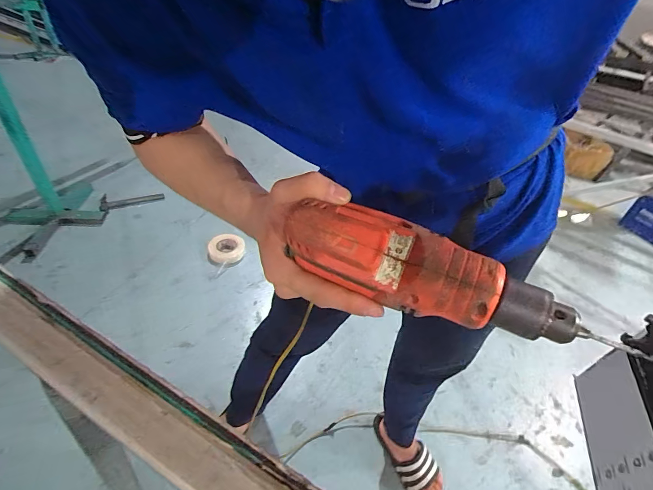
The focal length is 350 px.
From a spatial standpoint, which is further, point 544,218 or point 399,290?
point 544,218

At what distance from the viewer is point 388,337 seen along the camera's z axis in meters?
1.323

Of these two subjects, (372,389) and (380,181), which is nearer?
(380,181)

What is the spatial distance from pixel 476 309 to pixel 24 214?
1830mm

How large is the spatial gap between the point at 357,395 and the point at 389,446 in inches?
7.30

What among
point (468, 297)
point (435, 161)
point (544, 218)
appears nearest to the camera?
point (468, 297)

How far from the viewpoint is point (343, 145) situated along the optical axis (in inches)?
14.08

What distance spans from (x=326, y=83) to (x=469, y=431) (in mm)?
1187

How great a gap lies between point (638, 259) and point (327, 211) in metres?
2.481

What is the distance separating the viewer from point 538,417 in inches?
46.05

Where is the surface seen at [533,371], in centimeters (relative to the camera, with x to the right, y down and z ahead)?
(77.5, 47.3, 130.3)

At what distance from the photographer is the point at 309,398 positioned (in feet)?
3.729

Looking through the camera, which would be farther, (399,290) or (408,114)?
(408,114)

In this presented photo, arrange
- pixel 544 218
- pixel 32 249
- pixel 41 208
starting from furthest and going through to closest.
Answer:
pixel 41 208
pixel 32 249
pixel 544 218

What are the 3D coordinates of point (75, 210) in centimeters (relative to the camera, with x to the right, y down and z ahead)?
(-112.3, -15.3, 155.7)

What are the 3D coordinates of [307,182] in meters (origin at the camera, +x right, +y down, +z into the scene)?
(-0.014, -0.046, 0.259)

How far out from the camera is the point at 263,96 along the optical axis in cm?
31.2

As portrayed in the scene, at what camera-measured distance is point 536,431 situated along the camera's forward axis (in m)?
1.137

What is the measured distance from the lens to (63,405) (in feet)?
1.175

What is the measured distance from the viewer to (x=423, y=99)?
0.984ft

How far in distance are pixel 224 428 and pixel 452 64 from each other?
30.2 centimetres

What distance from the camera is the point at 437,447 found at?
3.381 ft

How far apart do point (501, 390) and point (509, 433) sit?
141 millimetres
